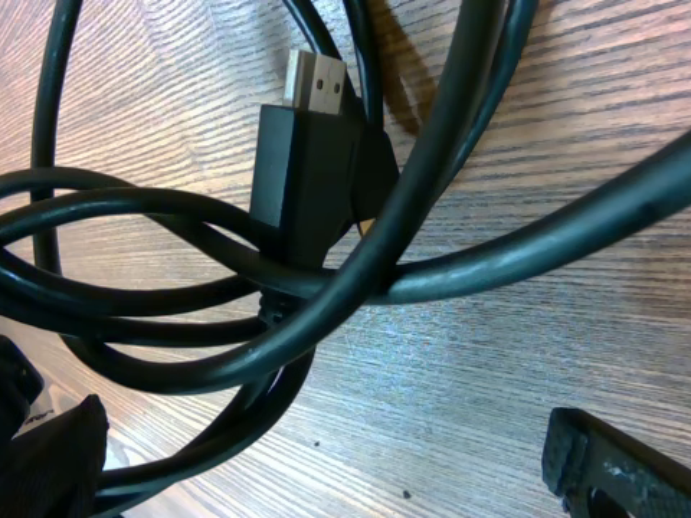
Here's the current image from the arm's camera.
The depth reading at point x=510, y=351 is 0.13 metres.
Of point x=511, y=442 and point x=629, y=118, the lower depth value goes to point x=629, y=118.
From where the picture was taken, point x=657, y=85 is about 0.09 metres away.
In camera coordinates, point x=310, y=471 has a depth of 0.23 metres.
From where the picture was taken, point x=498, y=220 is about 0.12 metres away.
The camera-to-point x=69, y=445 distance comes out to 0.08 metres.
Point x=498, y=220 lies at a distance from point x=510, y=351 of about 0.04 metres.
